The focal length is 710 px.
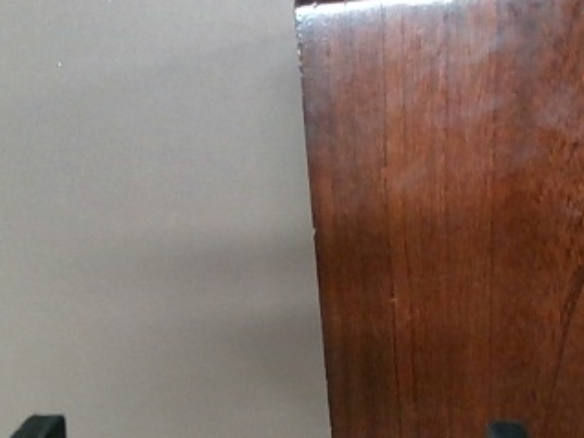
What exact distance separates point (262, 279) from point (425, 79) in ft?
0.929

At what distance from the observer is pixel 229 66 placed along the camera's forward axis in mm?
547

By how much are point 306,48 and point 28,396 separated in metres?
0.425

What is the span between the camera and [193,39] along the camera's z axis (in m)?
0.544

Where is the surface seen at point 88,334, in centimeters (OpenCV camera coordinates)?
(-16.6, 9.4, 59.8)

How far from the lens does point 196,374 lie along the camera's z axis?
1.965 feet

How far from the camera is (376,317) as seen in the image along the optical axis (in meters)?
0.361

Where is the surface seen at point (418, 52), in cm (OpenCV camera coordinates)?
(6.1, -8.0, 33.3)

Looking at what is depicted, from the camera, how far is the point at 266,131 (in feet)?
1.820

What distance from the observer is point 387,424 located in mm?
372

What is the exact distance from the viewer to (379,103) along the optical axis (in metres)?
0.339

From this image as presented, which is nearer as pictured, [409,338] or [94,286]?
[409,338]

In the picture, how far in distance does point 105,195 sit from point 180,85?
0.352 feet

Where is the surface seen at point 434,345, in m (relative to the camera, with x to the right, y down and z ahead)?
(0.073, 0.064, 0.362)

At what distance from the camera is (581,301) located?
0.353 m

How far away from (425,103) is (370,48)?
1.47 inches

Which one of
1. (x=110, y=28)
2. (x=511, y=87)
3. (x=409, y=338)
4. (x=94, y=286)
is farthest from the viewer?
(x=94, y=286)

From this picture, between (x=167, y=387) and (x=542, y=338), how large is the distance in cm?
34.5

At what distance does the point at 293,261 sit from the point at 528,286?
0.250 m

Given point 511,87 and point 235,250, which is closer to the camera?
point 511,87

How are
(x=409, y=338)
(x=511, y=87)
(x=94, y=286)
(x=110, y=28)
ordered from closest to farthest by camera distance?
(x=511, y=87), (x=409, y=338), (x=110, y=28), (x=94, y=286)

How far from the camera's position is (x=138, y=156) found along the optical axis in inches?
22.28

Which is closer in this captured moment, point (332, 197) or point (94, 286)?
point (332, 197)
